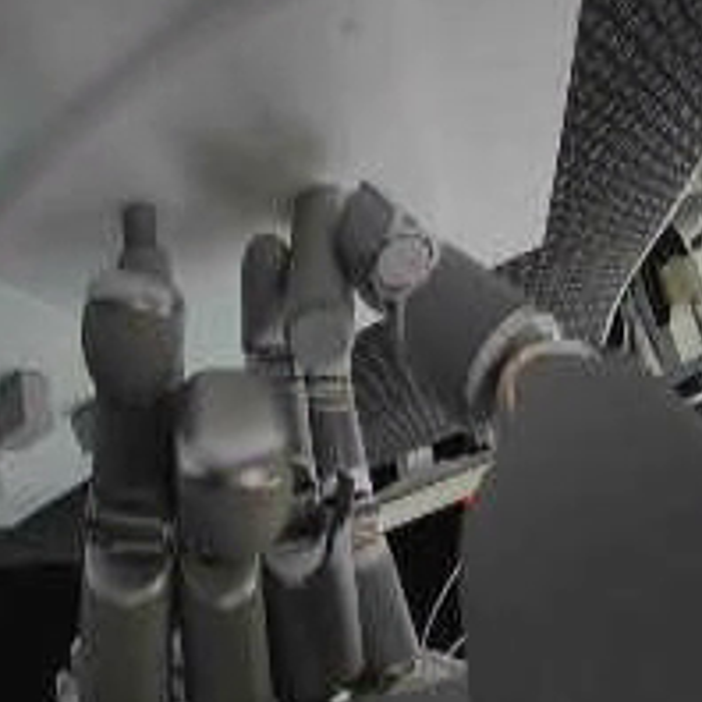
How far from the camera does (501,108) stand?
134 millimetres

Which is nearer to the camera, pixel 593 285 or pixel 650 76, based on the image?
pixel 650 76

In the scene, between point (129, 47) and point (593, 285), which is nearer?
point (129, 47)

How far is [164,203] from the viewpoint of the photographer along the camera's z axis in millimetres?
117

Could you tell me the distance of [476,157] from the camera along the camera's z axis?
0.495 ft

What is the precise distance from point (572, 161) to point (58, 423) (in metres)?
0.24

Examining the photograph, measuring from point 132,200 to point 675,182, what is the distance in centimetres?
24.9

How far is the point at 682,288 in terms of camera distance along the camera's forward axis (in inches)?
42.18

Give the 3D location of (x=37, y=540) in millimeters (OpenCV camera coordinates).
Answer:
(-276, 122, 354)

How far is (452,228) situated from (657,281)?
1146mm

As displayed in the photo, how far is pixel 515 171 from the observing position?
16.5cm

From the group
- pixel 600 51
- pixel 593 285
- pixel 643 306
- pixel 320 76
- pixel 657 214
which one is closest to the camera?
pixel 320 76

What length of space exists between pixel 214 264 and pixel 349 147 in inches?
2.03

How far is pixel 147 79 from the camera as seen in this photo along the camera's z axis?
9.0cm

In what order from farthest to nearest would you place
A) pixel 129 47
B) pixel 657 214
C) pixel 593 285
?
pixel 593 285 > pixel 657 214 > pixel 129 47

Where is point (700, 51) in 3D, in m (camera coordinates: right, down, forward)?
(0.120, -0.091, 0.129)

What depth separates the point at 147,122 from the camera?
0.10 meters

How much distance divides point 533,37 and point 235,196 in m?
0.09

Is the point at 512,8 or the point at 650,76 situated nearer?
the point at 512,8

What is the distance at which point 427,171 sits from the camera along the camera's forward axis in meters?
0.15

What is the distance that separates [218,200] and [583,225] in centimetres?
18.6

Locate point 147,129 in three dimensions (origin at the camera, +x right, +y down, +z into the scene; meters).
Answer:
(-0.046, -0.039, 0.098)

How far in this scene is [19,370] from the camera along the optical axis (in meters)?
0.15
